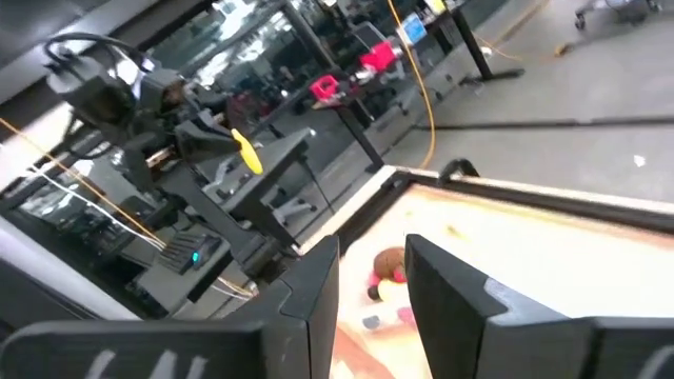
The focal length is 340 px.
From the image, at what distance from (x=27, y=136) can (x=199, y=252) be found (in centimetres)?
274.2

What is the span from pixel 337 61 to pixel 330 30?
345 mm

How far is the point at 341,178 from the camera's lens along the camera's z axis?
3.48 m

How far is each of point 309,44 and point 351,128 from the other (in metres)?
1.49

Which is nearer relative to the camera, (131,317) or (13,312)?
(13,312)

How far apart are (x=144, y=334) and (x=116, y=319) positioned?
3.79 meters

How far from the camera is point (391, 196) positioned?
0.78 m

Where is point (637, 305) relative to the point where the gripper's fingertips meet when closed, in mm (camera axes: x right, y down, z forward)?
(281, 96, 226)

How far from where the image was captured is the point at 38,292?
2.69 meters

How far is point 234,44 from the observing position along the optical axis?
3.41 meters

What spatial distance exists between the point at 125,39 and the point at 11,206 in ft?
5.54

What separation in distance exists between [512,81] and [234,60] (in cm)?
261.8

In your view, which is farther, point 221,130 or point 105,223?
point 105,223

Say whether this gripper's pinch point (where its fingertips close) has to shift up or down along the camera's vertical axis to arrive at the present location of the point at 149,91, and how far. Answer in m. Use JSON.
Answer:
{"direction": "up", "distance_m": 0.137}

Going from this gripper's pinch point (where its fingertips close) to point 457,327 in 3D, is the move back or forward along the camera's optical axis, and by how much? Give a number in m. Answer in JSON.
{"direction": "back", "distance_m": 0.042}

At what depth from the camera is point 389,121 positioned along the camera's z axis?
3.86 m

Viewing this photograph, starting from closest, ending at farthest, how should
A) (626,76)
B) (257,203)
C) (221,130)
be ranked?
(221,130) → (257,203) → (626,76)

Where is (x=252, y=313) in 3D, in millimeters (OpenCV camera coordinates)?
(-16, 22, 60)

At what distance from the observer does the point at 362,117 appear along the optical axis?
403.4cm

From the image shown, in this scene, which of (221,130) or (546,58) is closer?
(221,130)

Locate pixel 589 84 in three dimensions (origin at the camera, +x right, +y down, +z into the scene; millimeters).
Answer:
(1552, -665, 2132)

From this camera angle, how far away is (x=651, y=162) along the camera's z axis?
57.00 inches

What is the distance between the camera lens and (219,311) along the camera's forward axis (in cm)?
281.3

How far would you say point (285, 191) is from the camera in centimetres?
363.6

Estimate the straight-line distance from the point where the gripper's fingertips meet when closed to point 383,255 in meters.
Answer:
0.47

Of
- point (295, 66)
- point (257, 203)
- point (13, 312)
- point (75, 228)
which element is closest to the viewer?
point (257, 203)

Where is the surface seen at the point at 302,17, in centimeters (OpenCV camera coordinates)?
(-42.9, -182.4, 358.2)
